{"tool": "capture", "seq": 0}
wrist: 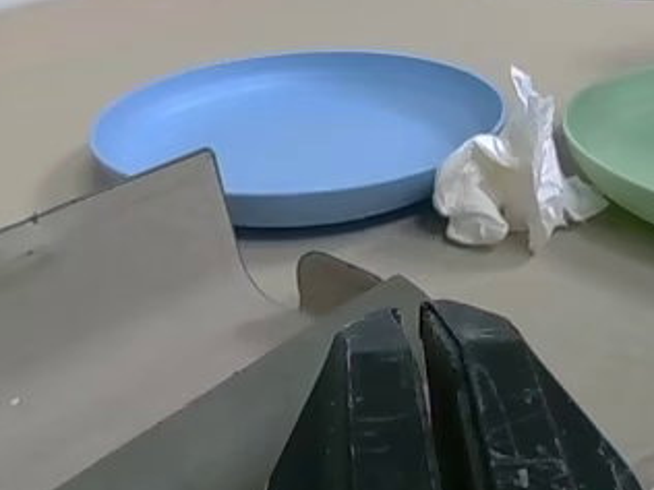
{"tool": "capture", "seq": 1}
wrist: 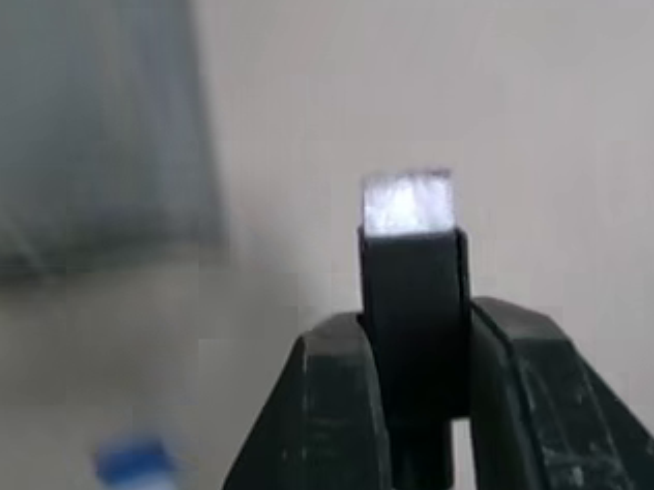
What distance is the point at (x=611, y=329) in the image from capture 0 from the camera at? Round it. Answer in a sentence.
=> Its depth is about 25 cm.
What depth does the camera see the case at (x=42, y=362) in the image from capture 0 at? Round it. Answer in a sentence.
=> I'd estimate 24 cm.
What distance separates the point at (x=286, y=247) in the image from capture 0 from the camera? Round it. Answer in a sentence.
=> The point at (x=286, y=247) in the image from capture 0 sits about 31 cm away.
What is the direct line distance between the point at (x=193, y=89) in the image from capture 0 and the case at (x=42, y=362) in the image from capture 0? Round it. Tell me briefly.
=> Roughly 24 cm in a straight line.
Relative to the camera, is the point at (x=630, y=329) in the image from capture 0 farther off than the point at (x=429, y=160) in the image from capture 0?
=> No.
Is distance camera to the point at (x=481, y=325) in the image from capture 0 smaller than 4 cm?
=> No.
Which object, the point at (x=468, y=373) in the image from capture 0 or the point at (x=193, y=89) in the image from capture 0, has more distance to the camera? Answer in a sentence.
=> The point at (x=193, y=89) in the image from capture 0 is more distant.
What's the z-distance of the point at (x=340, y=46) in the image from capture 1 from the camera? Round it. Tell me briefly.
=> 16 cm, roughly.
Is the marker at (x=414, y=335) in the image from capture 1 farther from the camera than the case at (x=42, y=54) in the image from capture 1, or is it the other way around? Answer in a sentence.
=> That's the case.
